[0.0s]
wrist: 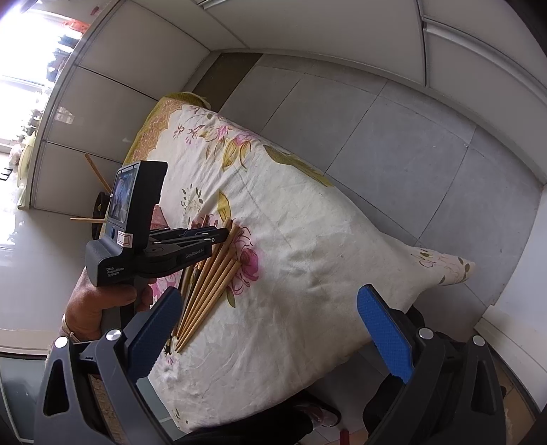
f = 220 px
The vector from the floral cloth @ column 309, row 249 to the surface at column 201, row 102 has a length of 26 inches.
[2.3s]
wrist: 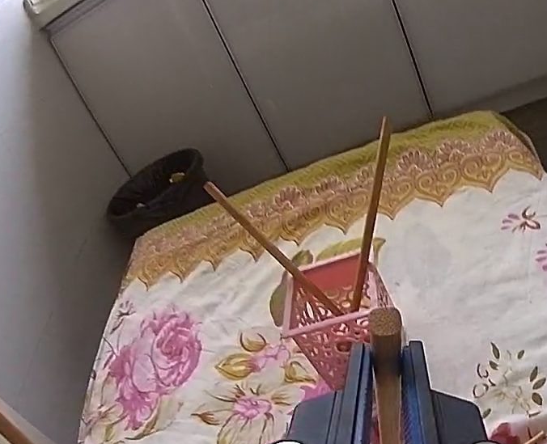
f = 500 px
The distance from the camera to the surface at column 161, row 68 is 46 inches.
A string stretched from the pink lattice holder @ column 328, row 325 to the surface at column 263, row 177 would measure 39 inches.
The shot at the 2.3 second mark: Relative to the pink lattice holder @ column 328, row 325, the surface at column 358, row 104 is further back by 34 inches.
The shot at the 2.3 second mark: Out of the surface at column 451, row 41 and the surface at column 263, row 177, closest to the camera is the surface at column 451, row 41.
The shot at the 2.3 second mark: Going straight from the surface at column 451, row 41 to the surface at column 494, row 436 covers 41 inches.
